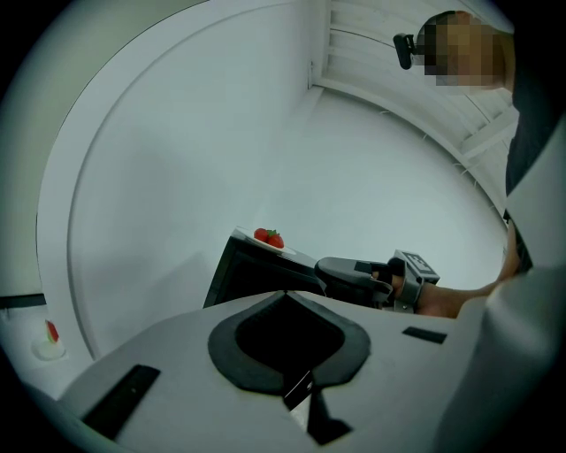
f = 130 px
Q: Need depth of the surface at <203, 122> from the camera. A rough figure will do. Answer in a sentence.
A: The distance between the lens and the surface at <203, 122> is 16 in.
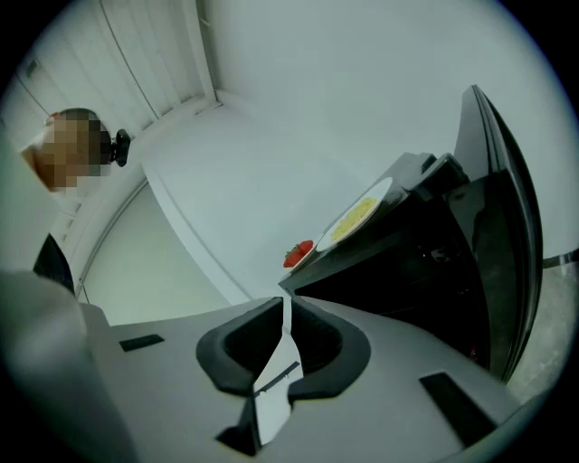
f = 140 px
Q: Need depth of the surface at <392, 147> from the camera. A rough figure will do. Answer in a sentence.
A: The distance between the lens and the surface at <392, 147> is 20 in.
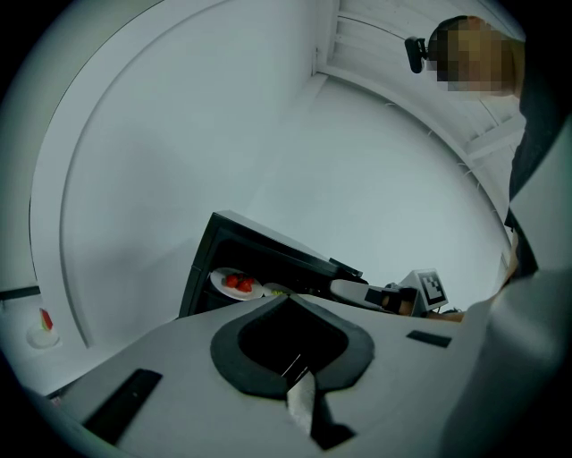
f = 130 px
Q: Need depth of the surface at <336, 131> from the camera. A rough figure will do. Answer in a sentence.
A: The distance between the lens and the surface at <336, 131> is 39 in.
